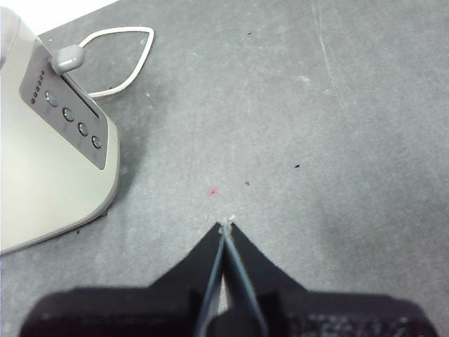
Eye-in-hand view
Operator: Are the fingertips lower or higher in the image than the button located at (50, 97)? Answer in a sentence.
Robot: The fingertips are lower in the image.
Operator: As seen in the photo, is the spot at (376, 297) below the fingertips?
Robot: Yes.
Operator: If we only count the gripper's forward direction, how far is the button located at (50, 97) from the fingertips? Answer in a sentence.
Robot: Moving straight along its axis, the tool tip reaches the level of the button located at (50, 97) after 16.2 centimetres.
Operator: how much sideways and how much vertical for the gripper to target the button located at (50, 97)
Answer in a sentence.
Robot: Aiming the tool tip at the button located at (50, 97) without moving forward requires 15.4 centimetres to the left and 2.9 centimetres up.
